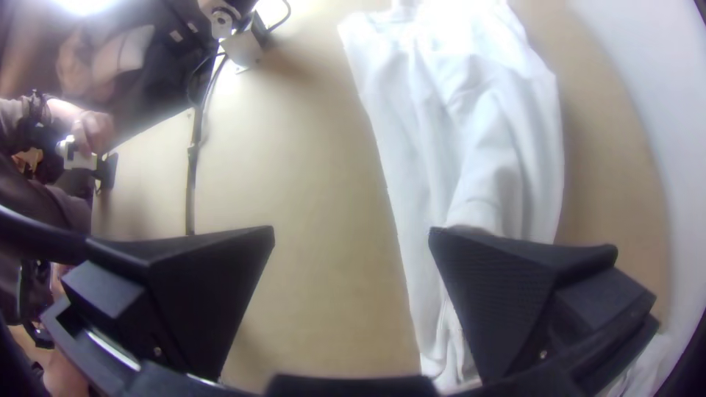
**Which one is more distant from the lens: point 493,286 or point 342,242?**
point 342,242

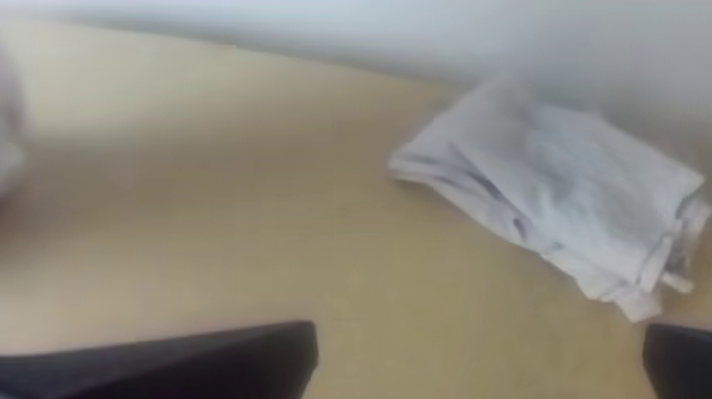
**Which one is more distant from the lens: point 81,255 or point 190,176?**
point 190,176

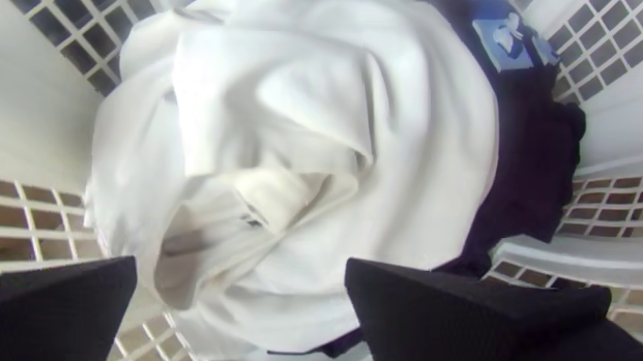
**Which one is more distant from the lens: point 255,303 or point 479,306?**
point 255,303

